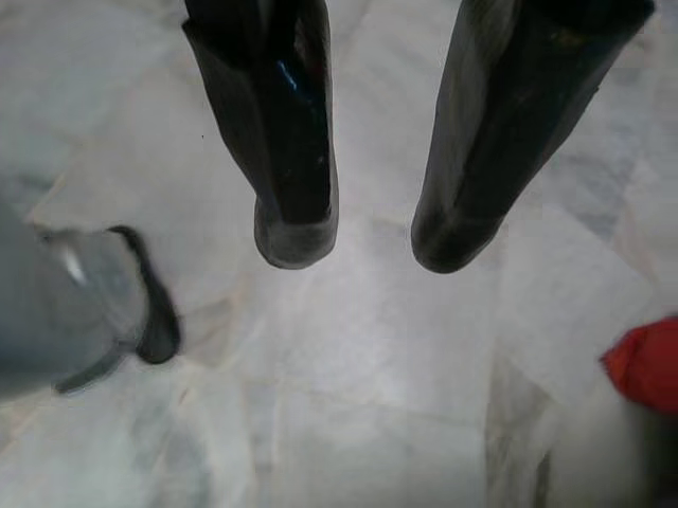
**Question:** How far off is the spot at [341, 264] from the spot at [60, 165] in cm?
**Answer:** 42.7 cm

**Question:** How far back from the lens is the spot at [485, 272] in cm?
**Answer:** 69.4 cm

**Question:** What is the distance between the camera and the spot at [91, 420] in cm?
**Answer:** 54.1 cm

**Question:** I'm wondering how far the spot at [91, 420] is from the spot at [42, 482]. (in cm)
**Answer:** 8.6 cm

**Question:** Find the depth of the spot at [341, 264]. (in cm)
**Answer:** 64.8 cm

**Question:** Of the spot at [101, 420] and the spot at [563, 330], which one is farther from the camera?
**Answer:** the spot at [563, 330]

